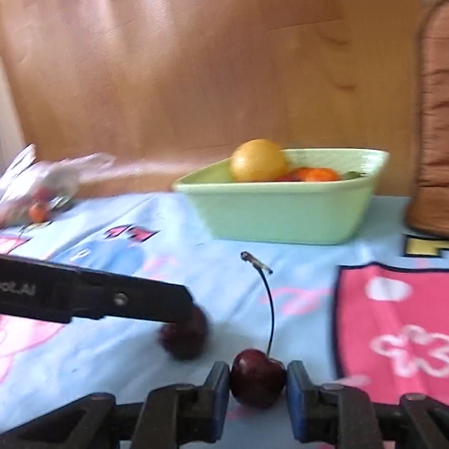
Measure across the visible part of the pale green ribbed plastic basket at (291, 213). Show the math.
Actual span ≈ 14.9 cm
Edge pixels: (186, 196), (371, 196)
Span in the image = 371 - 186 = 185 px
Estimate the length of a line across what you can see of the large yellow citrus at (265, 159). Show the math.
Actual span ≈ 5.8 cm
Edge pixels: (231, 161), (285, 158)
Span in the image = sqrt((285 - 231)^2 + (161 - 158)^2) = 54 px
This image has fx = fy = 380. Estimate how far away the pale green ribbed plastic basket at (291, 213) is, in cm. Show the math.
Depth = focal length * actual span / span in the image = 380 * 14.9 / 185 = 30.6 cm
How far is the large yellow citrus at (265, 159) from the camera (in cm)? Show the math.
Depth = focal length * actual span / span in the image = 380 * 5.8 / 54 = 40.8 cm
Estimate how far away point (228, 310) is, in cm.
23.4
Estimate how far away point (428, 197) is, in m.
0.342
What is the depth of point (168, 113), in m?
0.495
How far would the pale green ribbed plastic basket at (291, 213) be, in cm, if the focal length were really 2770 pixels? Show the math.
Depth = focal length * actual span / span in the image = 2770 * 14.9 / 185 = 223.1 cm
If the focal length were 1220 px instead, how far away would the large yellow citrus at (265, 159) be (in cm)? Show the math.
Depth = focal length * actual span / span in the image = 1220 * 5.8 / 54 = 131.0 cm
